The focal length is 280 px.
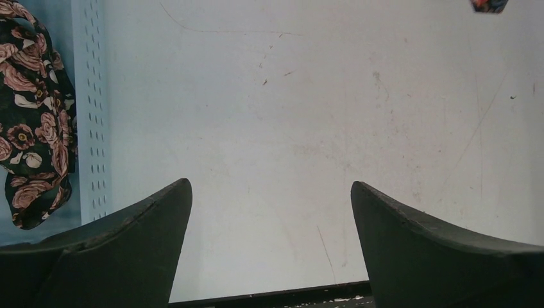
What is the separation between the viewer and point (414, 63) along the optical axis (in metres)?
0.379

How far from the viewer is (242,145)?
31.9cm

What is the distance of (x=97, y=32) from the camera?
0.266 meters

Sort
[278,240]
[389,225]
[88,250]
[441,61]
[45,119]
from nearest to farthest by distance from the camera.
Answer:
[88,250] → [389,225] → [45,119] → [278,240] → [441,61]

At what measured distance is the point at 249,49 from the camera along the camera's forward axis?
0.325 meters

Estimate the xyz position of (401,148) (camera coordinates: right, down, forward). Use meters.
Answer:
(0.172, -0.008, 0.370)

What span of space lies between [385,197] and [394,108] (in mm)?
292

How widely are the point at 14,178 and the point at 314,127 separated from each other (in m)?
0.297

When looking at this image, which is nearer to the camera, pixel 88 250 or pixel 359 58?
pixel 88 250

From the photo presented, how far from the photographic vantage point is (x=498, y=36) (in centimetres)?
41.9

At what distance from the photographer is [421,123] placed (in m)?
0.379

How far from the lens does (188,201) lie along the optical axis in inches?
5.75

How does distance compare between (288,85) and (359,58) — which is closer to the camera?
(288,85)

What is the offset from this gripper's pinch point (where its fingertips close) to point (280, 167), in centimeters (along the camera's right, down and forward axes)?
(1.0, -0.2, 18.0)

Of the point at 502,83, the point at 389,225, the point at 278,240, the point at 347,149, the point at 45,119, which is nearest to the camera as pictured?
the point at 389,225

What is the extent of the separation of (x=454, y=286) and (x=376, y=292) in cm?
5.4

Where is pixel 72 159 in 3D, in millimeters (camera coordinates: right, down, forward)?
(-191, 5, 259)

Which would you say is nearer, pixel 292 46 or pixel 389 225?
pixel 389 225

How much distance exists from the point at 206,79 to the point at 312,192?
18.2 cm

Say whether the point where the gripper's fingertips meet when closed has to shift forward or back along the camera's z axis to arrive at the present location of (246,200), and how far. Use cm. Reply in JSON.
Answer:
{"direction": "forward", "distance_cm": 16.9}

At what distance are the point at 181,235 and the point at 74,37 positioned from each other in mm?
181

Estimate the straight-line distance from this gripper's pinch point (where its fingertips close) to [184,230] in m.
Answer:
0.049

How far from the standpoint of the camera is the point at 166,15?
30.4 centimetres

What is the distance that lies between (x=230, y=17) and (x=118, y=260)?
30.8 centimetres

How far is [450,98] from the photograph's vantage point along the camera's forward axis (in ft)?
1.287

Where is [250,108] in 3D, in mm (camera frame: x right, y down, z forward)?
(-27, -54, 323)

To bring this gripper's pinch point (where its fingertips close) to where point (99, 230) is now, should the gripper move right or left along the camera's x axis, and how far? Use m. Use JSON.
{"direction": "left", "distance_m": 0.049}
